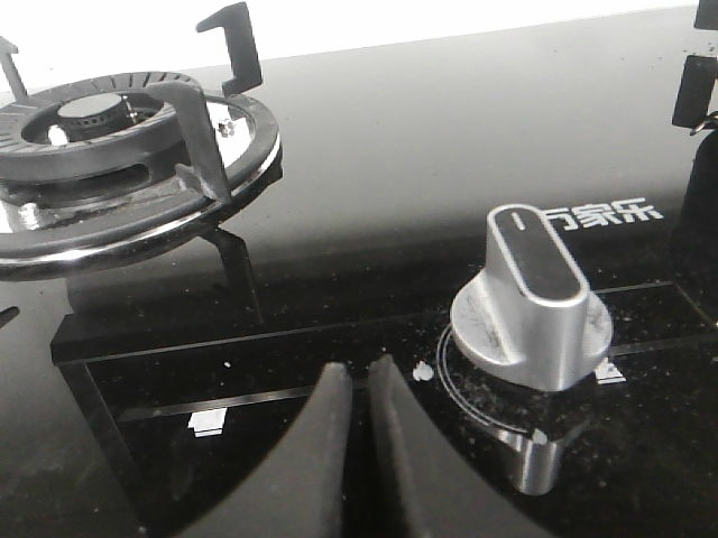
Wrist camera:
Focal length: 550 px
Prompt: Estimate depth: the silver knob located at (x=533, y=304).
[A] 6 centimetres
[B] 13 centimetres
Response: [B] 13 centimetres

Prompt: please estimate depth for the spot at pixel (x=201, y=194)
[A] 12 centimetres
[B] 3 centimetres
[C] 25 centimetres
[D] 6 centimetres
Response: [C] 25 centimetres

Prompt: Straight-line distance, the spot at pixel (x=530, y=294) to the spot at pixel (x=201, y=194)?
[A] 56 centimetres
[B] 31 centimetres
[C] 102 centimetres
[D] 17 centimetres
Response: [D] 17 centimetres

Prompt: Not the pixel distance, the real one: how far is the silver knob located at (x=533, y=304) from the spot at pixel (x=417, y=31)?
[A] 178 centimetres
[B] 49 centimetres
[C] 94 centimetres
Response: [B] 49 centimetres

